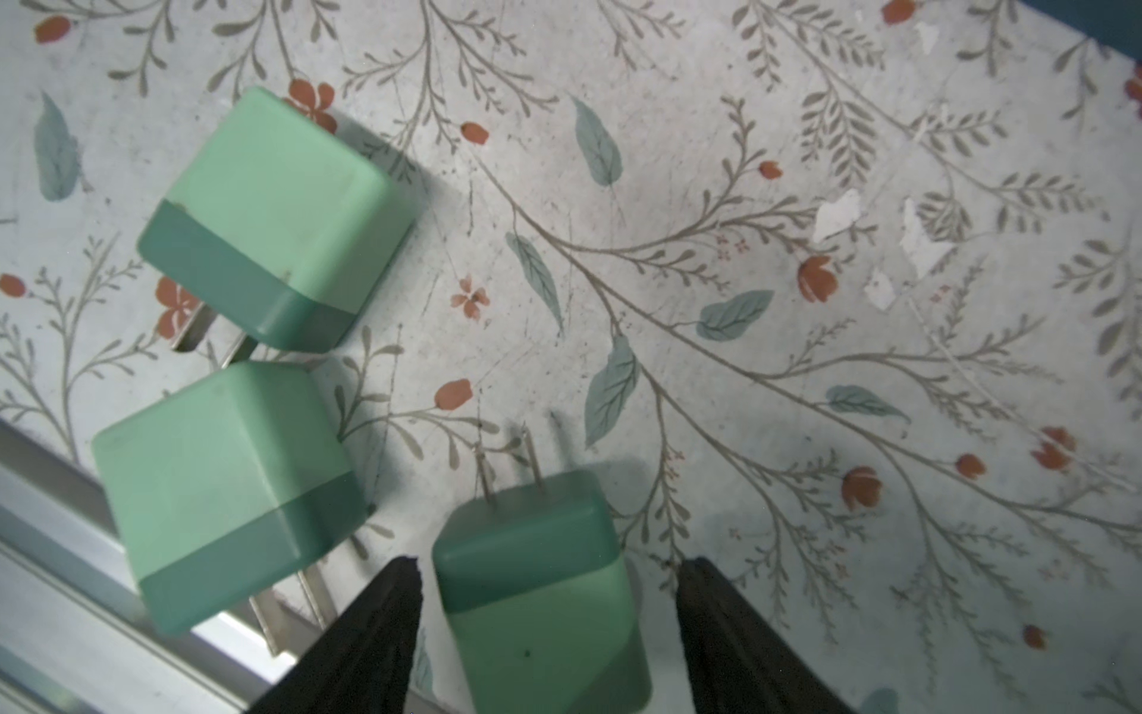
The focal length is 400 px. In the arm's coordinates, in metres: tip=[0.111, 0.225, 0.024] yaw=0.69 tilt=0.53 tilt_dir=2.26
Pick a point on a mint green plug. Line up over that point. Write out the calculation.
Mint green plug: pixel (538, 594)
Where the gripper would land: (560, 581)
Error right in the picture ≈ -0.004 m
Error up in the picture ≈ 0.002 m
Picture right, in the arm's axes = (cos(yaw), sin(yaw)) = (cos(0.69), sin(0.69)) = (0.771, 0.637)
Picture up, in the arm's axes = (-sin(yaw), cos(yaw)) = (-0.637, 0.771)
Move = error right × picture right + error up × picture up = -0.004 × (0.771, 0.637) + 0.002 × (-0.637, 0.771) = (-0.004, -0.001) m
Target = tip + move = (0.111, 0.225) + (-0.004, -0.001) = (0.107, 0.224) m
Length of the move = √((-0.004)² + (-0.001)²) = 0.004 m
Lined up already (within 0.02 m)? 0.004 < 0.02, so yes
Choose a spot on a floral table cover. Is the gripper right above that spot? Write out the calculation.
Floral table cover: pixel (802, 371)
Where the gripper would land: (560, 581)
Error right in the picture ≈ 0.069 m
Error up in the picture ≈ 0.048 m
Picture right, in the arm's axes = (cos(yaw), sin(yaw)) = (cos(0.69), sin(0.69)) = (0.771, 0.637)
Picture up, in the arm's axes = (-sin(yaw), cos(yaw)) = (-0.637, 0.771)
Move = error right × picture right + error up × picture up = 0.069 × (0.771, 0.637) + 0.048 × (-0.637, 0.771) = (0.023, 0.081) m
Target = tip + move = (0.111, 0.225) + (0.023, 0.081) = (0.134, 0.306) m
Length of the move = √(0.023² + 0.081²) = 0.084 m
Lined up (within 0.02 m)? 0.084 ≥ 0.02, so no
